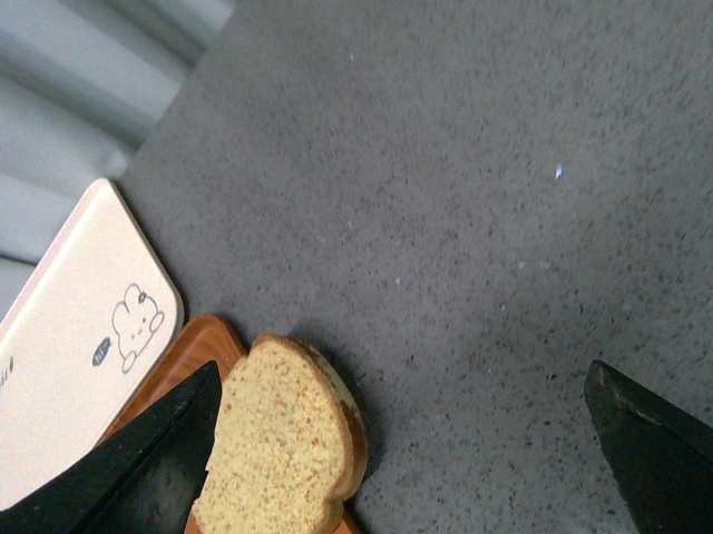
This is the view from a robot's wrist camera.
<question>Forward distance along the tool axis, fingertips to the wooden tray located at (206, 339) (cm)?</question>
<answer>Ignoring sideways offset, the wooden tray located at (206, 339) is ahead of the fingertips along the approach axis by 20.3 cm.</answer>
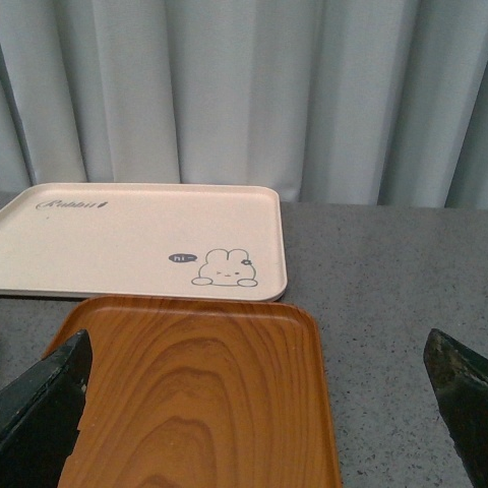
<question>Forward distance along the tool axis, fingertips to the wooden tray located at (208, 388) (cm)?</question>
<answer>Ignoring sideways offset, the wooden tray located at (208, 388) is ahead of the fingertips along the approach axis by 14.0 cm.</answer>
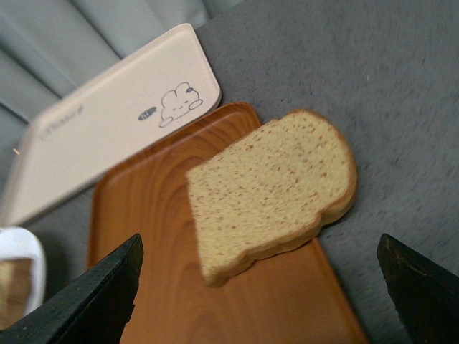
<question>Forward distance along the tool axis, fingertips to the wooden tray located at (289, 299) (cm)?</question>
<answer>Ignoring sideways offset, the wooden tray located at (289, 299) is ahead of the fingertips along the approach axis by 5.8 cm.</answer>
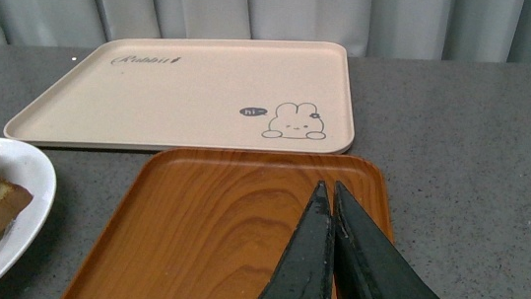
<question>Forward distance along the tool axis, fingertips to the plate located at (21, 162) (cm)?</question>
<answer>Ignoring sideways offset, the plate located at (21, 162) is ahead of the fingertips along the approach axis by 20.1 cm.</answer>
